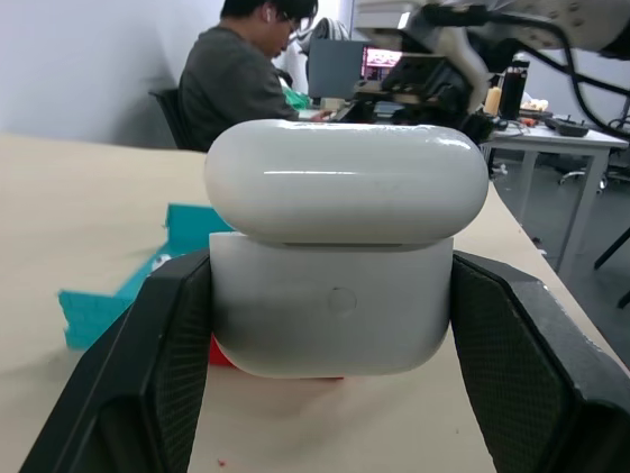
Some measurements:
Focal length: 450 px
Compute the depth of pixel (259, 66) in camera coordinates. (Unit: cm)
95.9 cm
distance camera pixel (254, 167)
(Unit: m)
0.077 m
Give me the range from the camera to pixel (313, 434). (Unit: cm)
21.5 cm
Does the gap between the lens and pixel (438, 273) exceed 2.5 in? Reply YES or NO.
YES
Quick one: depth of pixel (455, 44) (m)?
0.281 m
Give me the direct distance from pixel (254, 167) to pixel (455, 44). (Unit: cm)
25.3 cm
